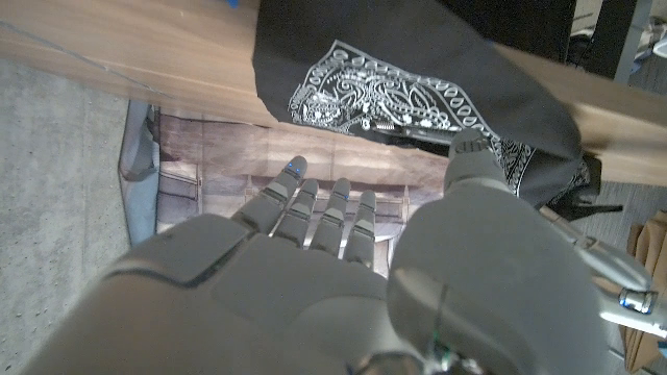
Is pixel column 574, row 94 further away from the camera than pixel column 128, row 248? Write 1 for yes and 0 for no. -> 0
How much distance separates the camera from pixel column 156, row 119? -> 76.5 centimetres
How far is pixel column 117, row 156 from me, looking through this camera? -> 69.5 centimetres
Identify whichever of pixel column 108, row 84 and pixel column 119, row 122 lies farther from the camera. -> pixel column 119, row 122
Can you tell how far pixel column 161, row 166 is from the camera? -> 77.6 centimetres
